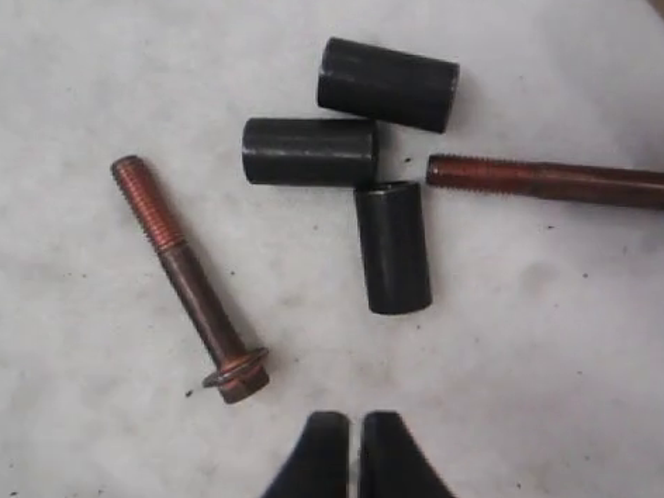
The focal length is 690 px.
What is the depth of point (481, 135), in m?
0.19
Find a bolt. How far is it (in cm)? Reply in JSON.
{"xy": [239, 374], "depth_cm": 19.8}
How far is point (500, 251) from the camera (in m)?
0.20
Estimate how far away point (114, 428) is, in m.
0.22
